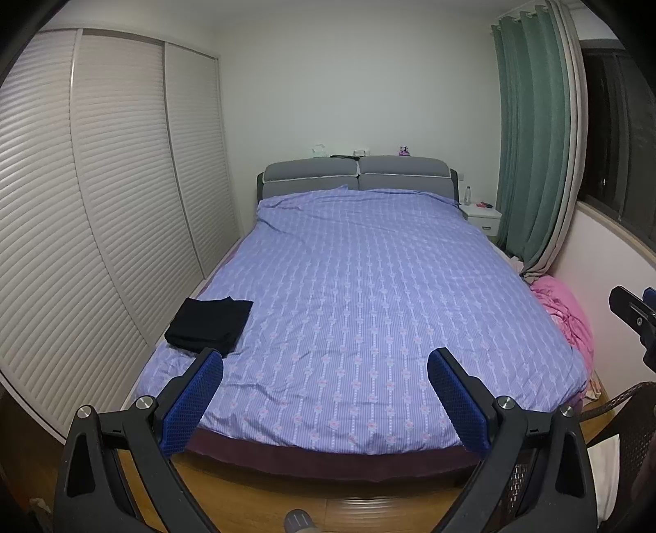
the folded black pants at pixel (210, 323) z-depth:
92 cm.
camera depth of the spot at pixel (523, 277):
158 cm.
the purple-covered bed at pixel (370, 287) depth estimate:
107 cm.
